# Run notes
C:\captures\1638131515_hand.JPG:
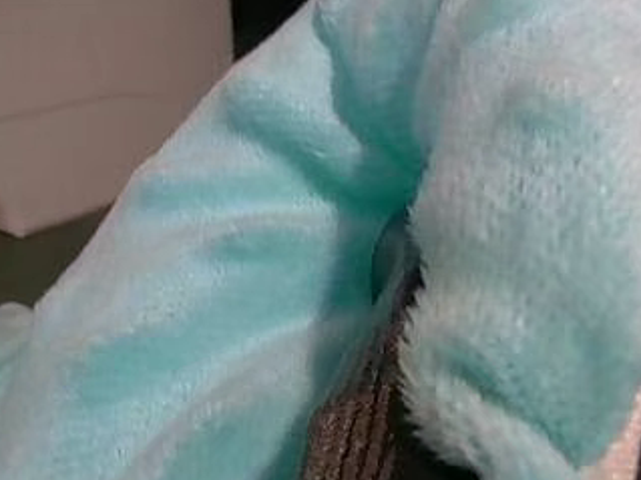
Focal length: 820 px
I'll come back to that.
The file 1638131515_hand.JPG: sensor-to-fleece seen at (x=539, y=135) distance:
64 mm
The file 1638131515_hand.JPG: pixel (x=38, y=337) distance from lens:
117 mm
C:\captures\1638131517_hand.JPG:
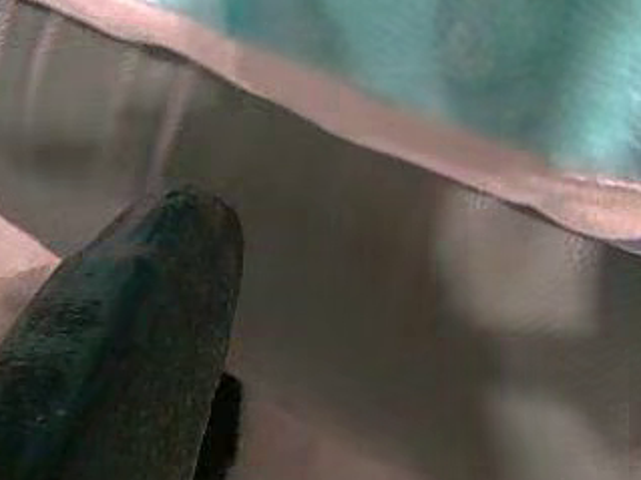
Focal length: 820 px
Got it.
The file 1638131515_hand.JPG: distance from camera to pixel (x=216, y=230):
117 mm
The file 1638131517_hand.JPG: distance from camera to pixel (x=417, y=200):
155 mm
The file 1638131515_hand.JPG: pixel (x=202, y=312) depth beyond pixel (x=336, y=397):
41 mm
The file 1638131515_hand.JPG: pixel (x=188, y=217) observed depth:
119 mm
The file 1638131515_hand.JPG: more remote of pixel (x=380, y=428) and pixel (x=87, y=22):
pixel (x=87, y=22)
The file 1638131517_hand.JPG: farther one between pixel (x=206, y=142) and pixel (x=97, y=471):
pixel (x=206, y=142)
